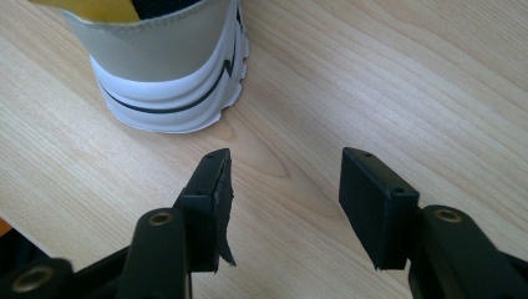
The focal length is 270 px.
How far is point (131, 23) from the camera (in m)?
0.09
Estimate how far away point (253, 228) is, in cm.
15.6
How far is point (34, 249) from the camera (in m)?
0.16
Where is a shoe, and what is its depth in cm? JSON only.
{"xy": [167, 59], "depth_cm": 10.9}
